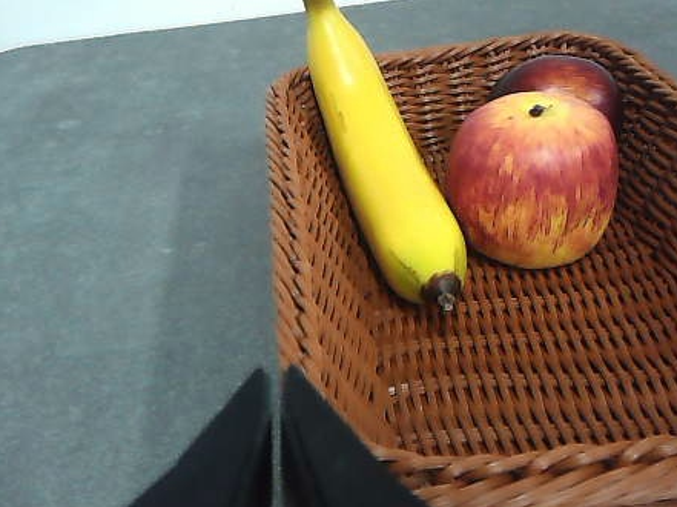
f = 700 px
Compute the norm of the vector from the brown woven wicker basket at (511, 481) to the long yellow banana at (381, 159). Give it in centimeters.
About 17.5 cm apart.
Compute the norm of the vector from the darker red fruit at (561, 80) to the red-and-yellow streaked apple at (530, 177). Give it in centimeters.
About 7.7 cm apart.
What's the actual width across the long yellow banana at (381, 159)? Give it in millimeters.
About 37 mm across.
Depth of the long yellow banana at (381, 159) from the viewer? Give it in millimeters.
About 319 mm.
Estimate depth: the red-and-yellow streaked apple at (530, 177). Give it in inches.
About 10.9 in.
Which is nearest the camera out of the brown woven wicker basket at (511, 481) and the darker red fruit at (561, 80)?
Going with the brown woven wicker basket.
